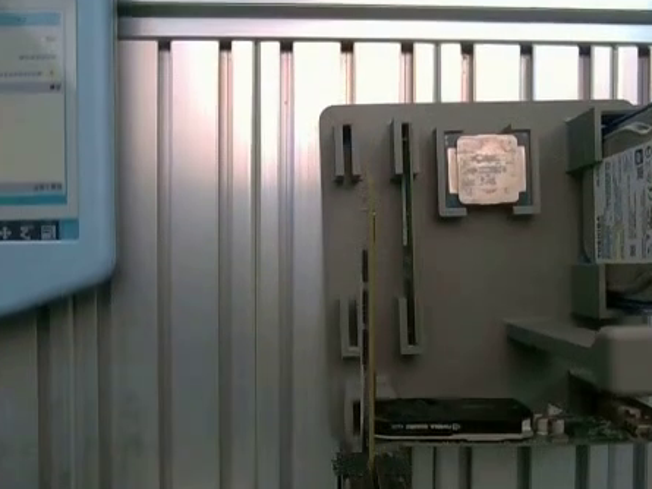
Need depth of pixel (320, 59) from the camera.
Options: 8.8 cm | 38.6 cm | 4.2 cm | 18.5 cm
38.6 cm
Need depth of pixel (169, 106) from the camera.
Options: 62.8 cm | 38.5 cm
38.5 cm
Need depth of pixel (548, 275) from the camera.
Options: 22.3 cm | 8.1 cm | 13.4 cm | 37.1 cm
37.1 cm
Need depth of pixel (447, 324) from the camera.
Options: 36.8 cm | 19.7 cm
36.8 cm
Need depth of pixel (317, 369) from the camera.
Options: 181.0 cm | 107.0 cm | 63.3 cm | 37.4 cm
37.4 cm
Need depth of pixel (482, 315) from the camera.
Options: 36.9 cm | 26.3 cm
36.9 cm
